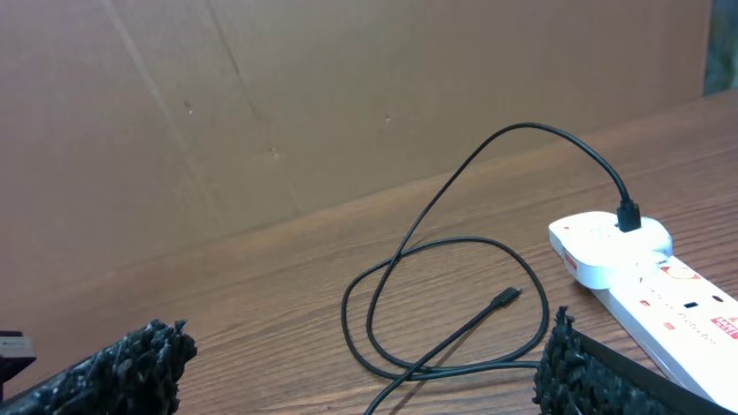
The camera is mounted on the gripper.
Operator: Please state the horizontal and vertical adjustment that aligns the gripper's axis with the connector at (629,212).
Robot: Move 19.5 cm right and 4.8 cm down.
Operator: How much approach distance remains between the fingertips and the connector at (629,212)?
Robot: About 17.9 cm.
